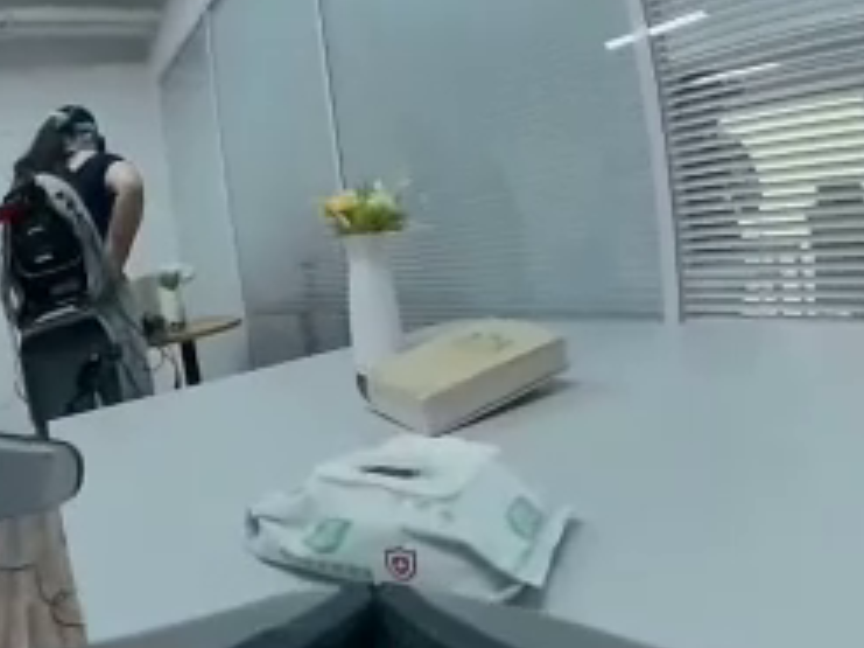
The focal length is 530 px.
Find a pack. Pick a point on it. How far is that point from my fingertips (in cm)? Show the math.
Where the fingertips would meet: at (342, 574), depth ≈ 10.7 cm
Pack: at (407, 520), depth ≈ 28.1 cm
Ahead = object depth − fingertip depth = 28.1 − 10.7 = 17.4 cm
Right of the fingertips ≈ 2.5 cm
Down from the fingertips ≈ 5.4 cm
Straight-line distance = √(ahead² + right² + down²) = √(17.4² + 2.5² + 5.4²) = 18.4 cm
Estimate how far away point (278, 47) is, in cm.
204.5
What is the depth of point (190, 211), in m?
3.290
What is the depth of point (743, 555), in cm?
25.5
